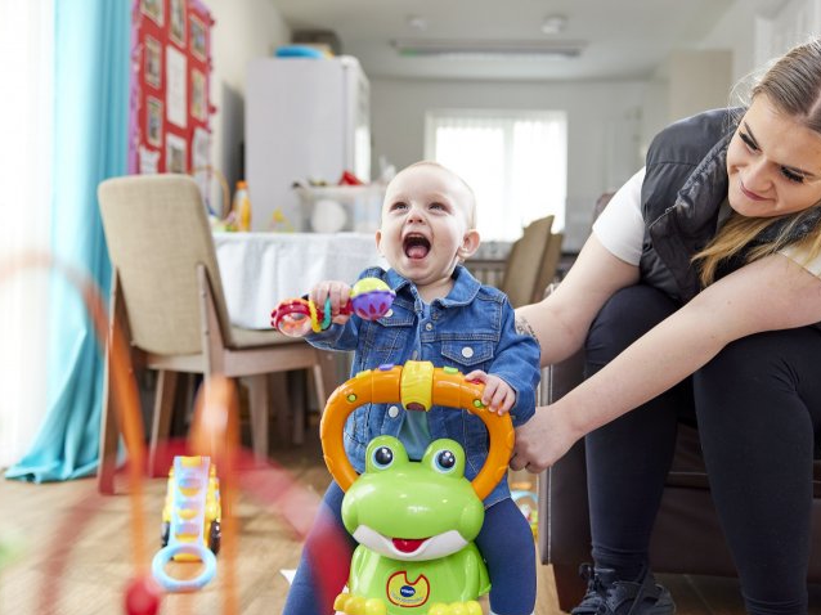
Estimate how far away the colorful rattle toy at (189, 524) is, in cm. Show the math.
Edges: (193, 455), (181, 592)
Physical size ~ 25.5 cm
Apparent size = sqrt((193 - 181)**2 + (592 - 455)**2) = 138 px
Focal length ~ 920 px
Distance = focal length * physical size / apparent size = 920 * 25.5 / 138 = 170.0 cm
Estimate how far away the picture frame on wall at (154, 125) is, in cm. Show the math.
Edges: (153, 97), (153, 146)
Physical size ~ 18.3 cm
Apparent size = 146 - 97 = 49 px
Distance = focal length * physical size / apparent size = 920 * 18.3 / 49 = 343.6 cm
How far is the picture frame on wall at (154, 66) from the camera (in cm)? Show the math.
Edges: (153, 38), (152, 87)
Physical size ~ 18.1 cm
Apparent size = sqrt((153 - 152)**2 + (87 - 38)**2) = 49 px
Distance = focal length * physical size / apparent size = 920 * 18.1 / 49 = 339.8 cm
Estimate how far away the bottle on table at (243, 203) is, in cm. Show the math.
Edges: (242, 180), (242, 231)
Physical size ~ 19.3 cm
Apparent size = 231 - 180 = 51 px
Distance = focal length * physical size / apparent size = 920 * 19.3 / 51 = 348.2 cm
